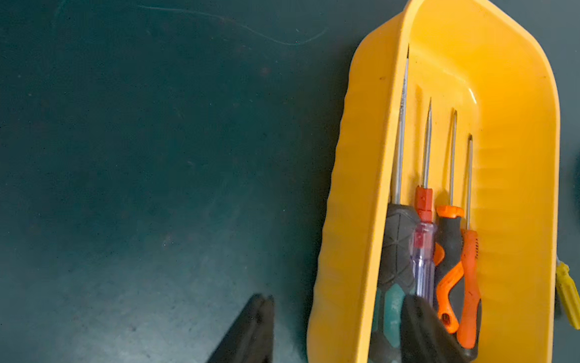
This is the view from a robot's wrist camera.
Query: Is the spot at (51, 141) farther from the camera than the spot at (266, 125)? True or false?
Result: False
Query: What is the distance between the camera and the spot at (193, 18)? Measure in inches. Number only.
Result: 6.7
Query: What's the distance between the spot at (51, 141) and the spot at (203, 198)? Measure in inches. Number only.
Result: 2.6
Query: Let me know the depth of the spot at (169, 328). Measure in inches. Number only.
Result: 6.9
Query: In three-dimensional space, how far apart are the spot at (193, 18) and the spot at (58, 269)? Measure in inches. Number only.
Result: 4.7
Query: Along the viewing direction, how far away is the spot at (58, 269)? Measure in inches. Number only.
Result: 6.2
